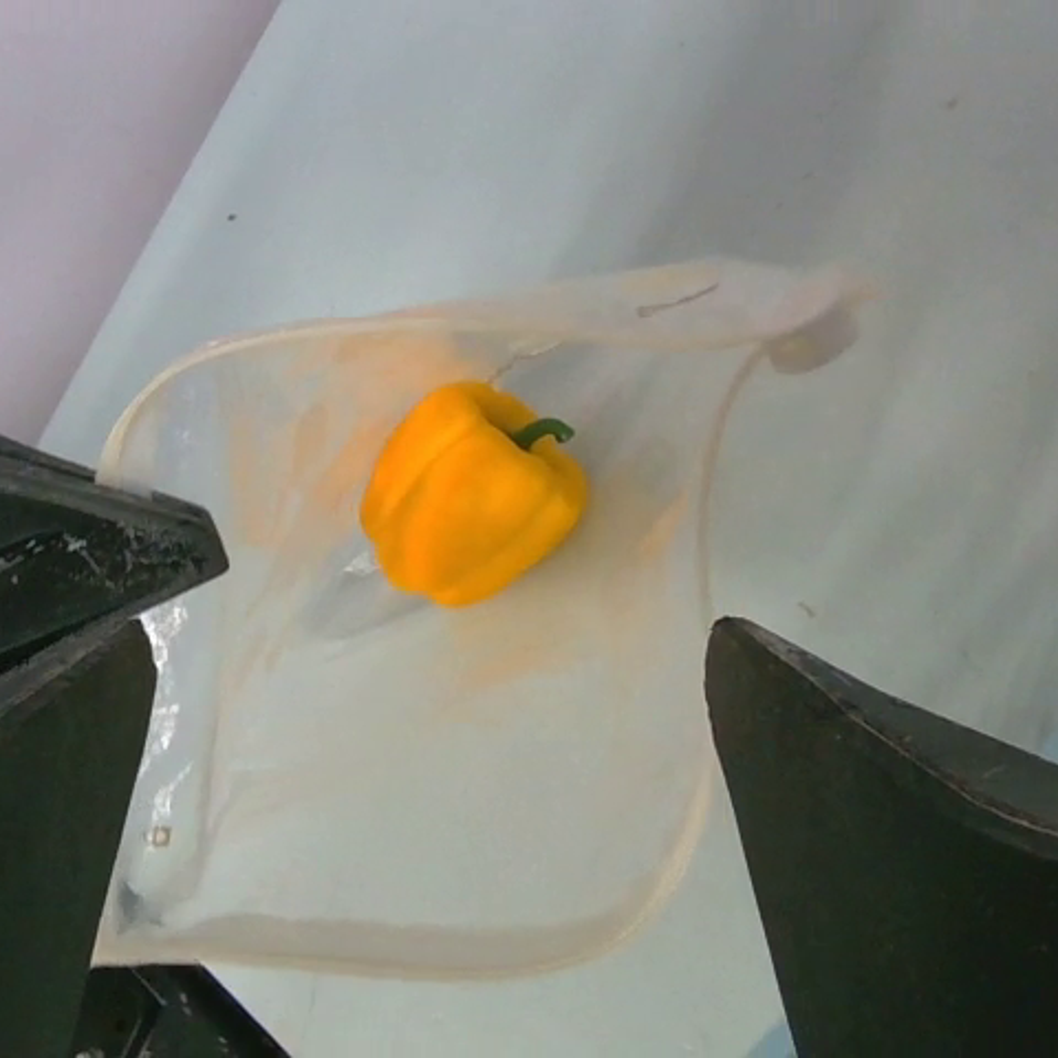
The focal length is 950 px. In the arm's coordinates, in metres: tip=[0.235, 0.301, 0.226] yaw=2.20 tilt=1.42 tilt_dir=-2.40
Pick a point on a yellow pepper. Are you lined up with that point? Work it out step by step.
Yellow pepper: pixel (472, 508)
Where the gripper would land, going straight down: (825, 845)
Gap right in the image ≈ -0.084 m
Gap up in the image ≈ 0.119 m
Image right, in the arm's axes = (cos(yaw), sin(yaw)) = (cos(2.20), sin(2.20)) = (-0.589, 0.808)
Image up, in the arm's axes = (-sin(yaw), cos(yaw)) = (-0.808, -0.589)
Move = gap right × image right + gap up × image up = -0.084 × (-0.589, 0.808) + 0.119 × (-0.808, -0.589) = (-0.047, -0.138) m
Goal = tip + move = (0.235, 0.301) + (-0.047, -0.138) = (0.188, 0.163) m
Length of the move = √((-0.047)² + (-0.138)²) = 0.146 m
Lined up (within 0.02 m)? 0.146 ≥ 0.02, so no
